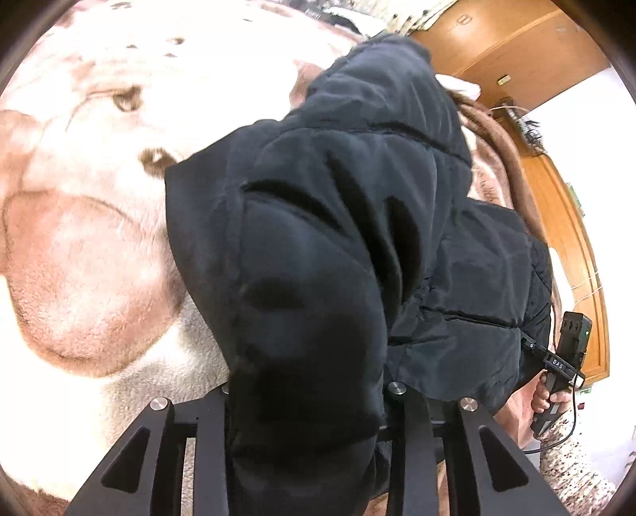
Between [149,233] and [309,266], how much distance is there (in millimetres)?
158

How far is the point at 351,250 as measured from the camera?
78 millimetres

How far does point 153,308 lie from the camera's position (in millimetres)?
148

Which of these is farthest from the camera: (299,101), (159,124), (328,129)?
(299,101)

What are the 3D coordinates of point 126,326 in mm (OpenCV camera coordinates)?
(-134, 36, 131)

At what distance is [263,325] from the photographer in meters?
0.069

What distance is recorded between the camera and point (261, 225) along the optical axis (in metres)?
0.072

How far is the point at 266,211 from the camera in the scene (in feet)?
0.238

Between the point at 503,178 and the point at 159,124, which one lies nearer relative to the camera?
the point at 159,124

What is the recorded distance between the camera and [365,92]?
3.62 inches

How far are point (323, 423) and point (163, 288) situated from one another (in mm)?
150

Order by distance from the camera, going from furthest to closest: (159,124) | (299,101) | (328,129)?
(299,101), (159,124), (328,129)

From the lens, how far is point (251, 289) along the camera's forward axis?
0.228ft

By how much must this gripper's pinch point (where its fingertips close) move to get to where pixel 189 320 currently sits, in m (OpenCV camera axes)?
(-0.094, -0.002, 0.030)

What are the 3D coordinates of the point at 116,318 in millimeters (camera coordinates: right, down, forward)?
(-141, 30, 128)

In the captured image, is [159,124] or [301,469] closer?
[301,469]

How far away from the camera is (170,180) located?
0.095 metres

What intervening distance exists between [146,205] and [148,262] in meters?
0.051

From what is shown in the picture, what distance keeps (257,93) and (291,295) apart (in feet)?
1.058

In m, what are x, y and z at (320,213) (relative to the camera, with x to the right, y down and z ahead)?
(0.001, -0.020, 0.075)

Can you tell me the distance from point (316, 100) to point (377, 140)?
0.108 feet

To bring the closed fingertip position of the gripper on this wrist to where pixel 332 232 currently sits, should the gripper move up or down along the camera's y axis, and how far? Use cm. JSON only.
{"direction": "up", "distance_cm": 4.8}

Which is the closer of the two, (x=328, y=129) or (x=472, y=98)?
(x=328, y=129)

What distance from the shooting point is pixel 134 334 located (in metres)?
0.133

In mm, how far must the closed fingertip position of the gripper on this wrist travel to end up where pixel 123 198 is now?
189

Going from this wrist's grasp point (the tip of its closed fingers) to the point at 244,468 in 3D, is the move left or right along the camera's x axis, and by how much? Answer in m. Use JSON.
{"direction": "left", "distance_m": 0.023}
